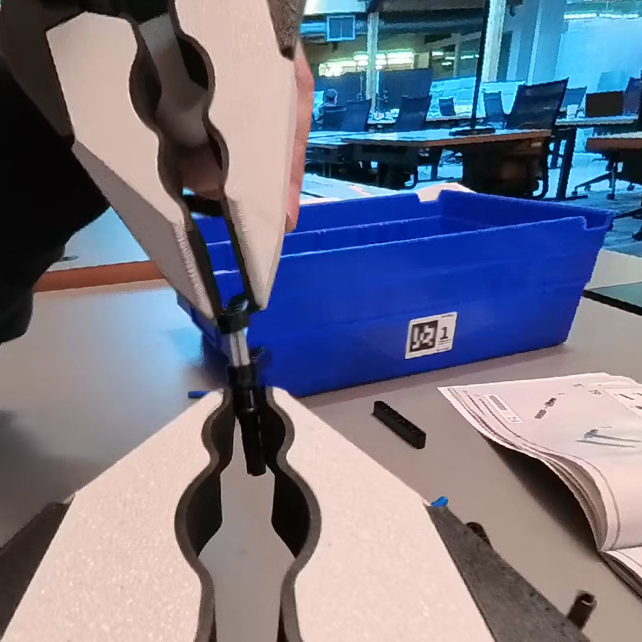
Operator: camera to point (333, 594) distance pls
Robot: ~2.9 in
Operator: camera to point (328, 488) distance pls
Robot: ~3.7 in
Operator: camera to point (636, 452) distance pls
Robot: ~11.7 in
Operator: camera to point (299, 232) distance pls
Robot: ~23.7 in
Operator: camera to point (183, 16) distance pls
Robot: ~7.1 in
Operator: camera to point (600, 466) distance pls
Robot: ~10.8 in
